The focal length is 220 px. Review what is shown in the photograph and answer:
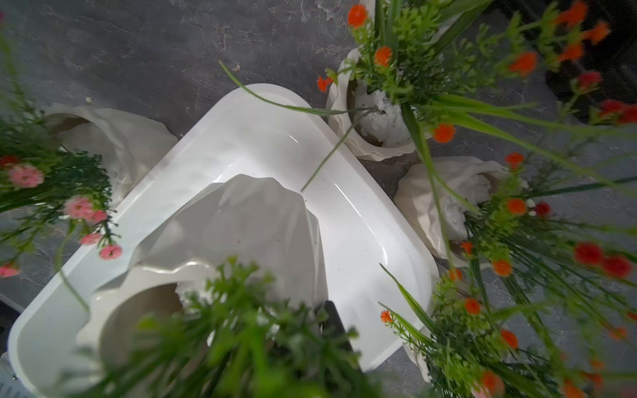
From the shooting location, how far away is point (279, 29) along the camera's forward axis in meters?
0.23

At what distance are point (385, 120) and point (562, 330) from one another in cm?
35.0

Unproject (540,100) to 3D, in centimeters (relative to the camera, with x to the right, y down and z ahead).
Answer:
(24.9, -9.4, 24.3)

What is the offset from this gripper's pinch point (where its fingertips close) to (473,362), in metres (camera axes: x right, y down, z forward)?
(0.092, 0.040, 0.033)

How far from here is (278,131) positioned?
0.21m

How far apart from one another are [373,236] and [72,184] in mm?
252

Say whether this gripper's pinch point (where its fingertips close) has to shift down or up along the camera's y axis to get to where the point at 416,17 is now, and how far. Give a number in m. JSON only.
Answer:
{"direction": "up", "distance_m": 0.123}

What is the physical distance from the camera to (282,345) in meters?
0.07

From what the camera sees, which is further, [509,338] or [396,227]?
[396,227]

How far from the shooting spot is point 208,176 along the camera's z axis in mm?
245

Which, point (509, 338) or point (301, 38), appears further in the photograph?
point (301, 38)

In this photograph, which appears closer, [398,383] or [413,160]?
[413,160]

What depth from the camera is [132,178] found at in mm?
180

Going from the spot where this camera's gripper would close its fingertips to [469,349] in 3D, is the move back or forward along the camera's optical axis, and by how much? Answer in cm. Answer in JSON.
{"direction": "forward", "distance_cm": 4.3}

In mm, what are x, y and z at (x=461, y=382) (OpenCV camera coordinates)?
(90, 107, 135)

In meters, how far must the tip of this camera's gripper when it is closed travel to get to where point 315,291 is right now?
0.01

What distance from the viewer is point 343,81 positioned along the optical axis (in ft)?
0.54

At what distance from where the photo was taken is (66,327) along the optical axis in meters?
0.23

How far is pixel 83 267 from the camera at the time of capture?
20.5 cm

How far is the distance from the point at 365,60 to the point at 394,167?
0.496 feet

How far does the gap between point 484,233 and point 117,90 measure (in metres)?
0.35

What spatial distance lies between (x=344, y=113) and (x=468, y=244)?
12.6 cm

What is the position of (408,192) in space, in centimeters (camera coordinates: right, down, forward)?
(9.4, -0.1, 22.0)

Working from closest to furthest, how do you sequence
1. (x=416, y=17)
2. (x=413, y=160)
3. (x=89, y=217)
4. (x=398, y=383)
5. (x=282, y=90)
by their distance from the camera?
(x=416, y=17) → (x=89, y=217) → (x=282, y=90) → (x=413, y=160) → (x=398, y=383)

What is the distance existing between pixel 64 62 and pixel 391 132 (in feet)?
1.10

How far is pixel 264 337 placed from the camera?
7.8 centimetres

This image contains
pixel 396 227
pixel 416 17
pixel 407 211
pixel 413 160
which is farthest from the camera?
pixel 413 160
